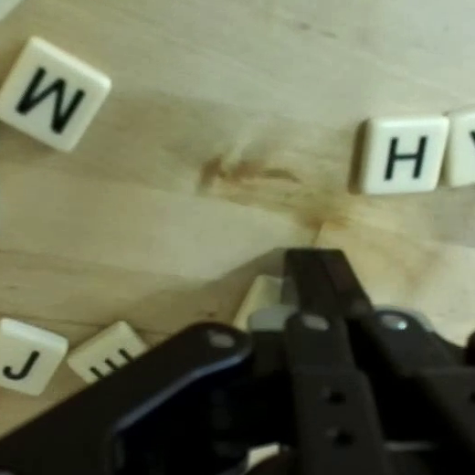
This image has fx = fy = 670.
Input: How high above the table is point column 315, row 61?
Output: Point column 315, row 61 is 0.0 cm above the table.
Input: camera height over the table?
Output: The camera is 13.9 cm above the table.
